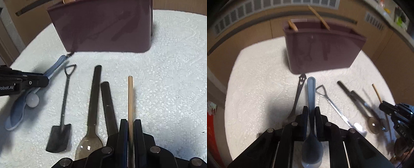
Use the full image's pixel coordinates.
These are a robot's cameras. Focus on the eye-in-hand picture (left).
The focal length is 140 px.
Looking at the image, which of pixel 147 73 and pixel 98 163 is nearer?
pixel 98 163

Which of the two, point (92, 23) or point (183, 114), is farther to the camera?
point (92, 23)

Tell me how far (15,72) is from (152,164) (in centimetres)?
22.6

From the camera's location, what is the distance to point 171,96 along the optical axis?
151 mm

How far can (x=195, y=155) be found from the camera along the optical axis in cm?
9.8

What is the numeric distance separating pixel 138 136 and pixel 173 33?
0.237 meters

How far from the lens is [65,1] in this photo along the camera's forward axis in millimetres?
238

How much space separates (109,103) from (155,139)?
0.228 feet

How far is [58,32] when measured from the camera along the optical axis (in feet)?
0.809

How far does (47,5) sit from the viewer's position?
1.528ft

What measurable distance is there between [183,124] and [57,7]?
0.254 m

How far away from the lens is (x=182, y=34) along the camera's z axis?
0.229 m

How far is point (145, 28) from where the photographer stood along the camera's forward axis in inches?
7.24

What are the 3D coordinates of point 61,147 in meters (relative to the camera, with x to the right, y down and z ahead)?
(-0.052, 0.073, 0.144)

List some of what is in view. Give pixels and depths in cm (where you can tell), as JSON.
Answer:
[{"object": "clear brown spoon", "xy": [92, 106]}, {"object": "white ball", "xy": [33, 100], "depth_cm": 19.3}, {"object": "wooden stick handle", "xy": [130, 97], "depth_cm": 14.8}, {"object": "maroon utensil holder", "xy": [105, 22], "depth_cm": 19.6}, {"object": "dark-handled utensil", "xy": [109, 106], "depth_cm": 16.2}, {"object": "white lace cloth", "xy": [186, 81]}]

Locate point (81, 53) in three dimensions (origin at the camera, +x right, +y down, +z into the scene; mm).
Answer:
(-45, -60, 263)

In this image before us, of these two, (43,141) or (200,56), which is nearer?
(43,141)

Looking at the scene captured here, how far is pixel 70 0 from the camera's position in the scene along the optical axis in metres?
0.244
